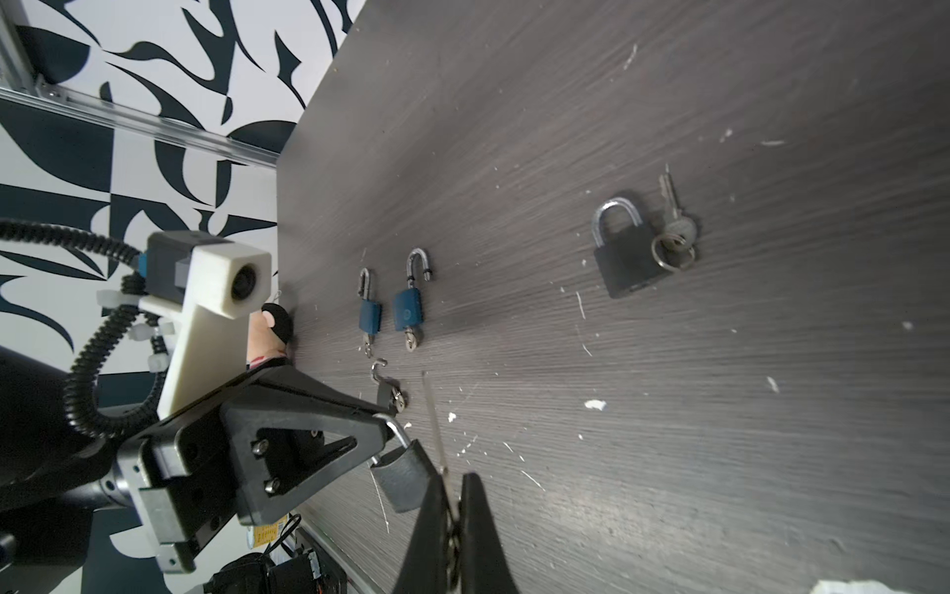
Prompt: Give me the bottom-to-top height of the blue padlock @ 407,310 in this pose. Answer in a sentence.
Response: Its top is 1.5 cm up.

